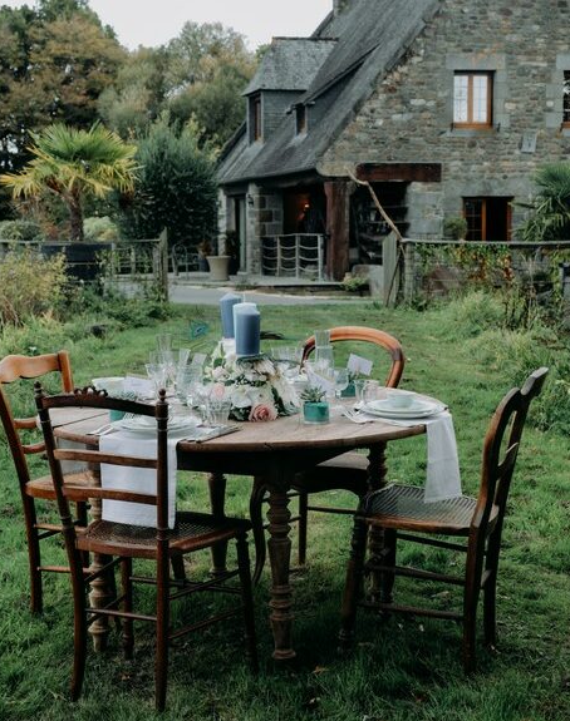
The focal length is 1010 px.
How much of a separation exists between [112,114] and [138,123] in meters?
1.06

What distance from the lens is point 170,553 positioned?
3.93 m

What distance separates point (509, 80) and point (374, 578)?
17.9 meters

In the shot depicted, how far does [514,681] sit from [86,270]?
463 inches

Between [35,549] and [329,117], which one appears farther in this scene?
[329,117]

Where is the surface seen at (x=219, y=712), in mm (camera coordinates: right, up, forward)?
(-250, -1340, 3842)

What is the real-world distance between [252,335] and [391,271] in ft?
41.3

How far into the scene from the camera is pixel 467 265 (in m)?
15.0

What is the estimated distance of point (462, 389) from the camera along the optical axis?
9.46m

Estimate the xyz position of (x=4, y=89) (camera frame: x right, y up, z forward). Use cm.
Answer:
(-1055, 1020, 3794)

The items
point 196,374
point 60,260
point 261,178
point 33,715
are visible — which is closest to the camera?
point 33,715

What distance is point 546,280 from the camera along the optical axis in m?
12.9

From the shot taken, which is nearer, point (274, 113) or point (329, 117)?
point (329, 117)

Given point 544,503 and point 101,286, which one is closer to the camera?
point 544,503

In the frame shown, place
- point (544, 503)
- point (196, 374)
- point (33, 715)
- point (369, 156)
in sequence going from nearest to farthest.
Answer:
point (33, 715) < point (196, 374) < point (544, 503) < point (369, 156)

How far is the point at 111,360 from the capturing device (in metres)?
11.1

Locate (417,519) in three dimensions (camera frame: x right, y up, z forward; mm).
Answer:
(554, -667, 4247)

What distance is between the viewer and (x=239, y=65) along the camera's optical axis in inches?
1827

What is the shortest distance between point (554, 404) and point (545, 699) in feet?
15.4

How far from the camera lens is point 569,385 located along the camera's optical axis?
8.40m

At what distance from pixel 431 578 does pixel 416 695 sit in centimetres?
51

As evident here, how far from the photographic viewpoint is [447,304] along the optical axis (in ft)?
50.1

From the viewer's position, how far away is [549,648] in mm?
4346
